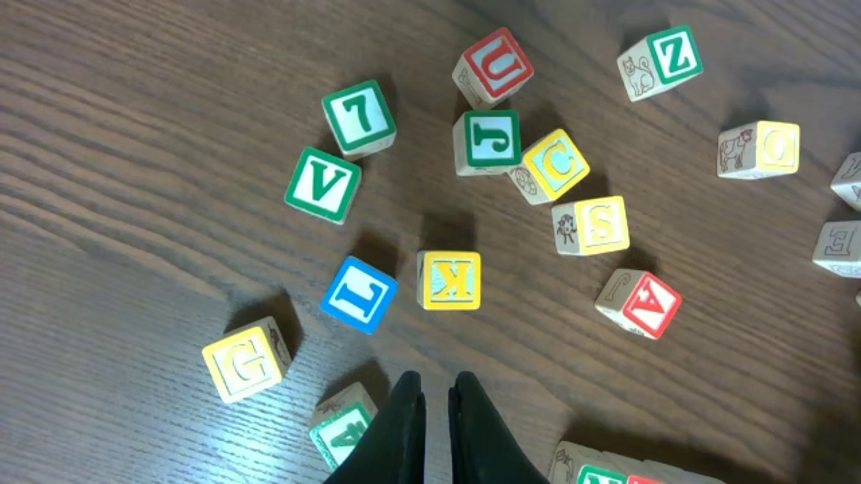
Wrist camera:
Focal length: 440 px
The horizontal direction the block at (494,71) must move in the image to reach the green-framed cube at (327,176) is left.
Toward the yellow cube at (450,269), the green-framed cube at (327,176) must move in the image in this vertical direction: down.
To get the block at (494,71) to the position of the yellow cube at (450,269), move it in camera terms 2.4 cm to the left, 10.5 cm down and 0.5 cm back.
